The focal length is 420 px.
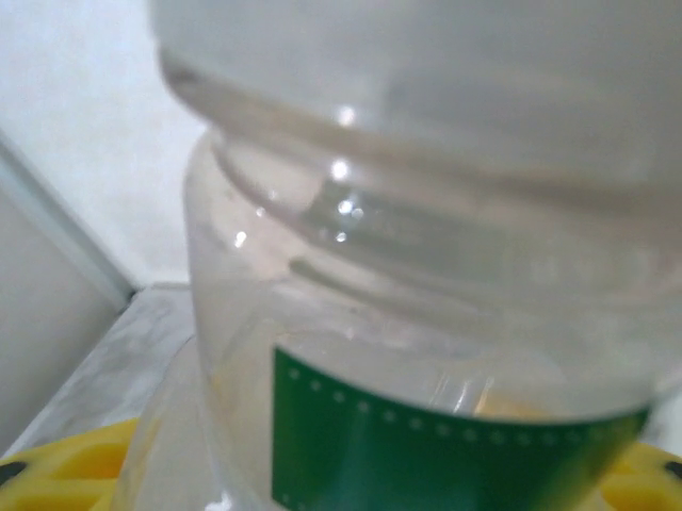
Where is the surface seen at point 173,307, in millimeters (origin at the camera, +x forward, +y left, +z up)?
(732, 293, -84)

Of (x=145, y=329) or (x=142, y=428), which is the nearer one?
(x=142, y=428)

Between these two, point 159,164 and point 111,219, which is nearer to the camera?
point 159,164

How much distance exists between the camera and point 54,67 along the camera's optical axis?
494mm

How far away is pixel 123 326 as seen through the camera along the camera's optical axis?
0.739 m

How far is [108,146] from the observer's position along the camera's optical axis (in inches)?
22.26

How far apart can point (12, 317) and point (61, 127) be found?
1.108 ft

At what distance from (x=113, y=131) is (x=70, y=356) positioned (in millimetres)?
455

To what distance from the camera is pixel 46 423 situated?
24.35 inches

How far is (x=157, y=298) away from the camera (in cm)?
76.9

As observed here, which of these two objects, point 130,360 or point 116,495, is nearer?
point 116,495

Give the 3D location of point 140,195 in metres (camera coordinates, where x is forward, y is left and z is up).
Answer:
(0.621, 0.299, 0.095)

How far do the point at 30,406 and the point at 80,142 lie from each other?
455 mm

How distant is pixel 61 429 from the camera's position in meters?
0.599

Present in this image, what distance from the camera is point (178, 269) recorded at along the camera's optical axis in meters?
0.741

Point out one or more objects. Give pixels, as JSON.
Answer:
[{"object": "clear bottle", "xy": [427, 318]}]

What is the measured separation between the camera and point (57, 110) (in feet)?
1.801

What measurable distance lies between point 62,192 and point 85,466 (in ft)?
2.540
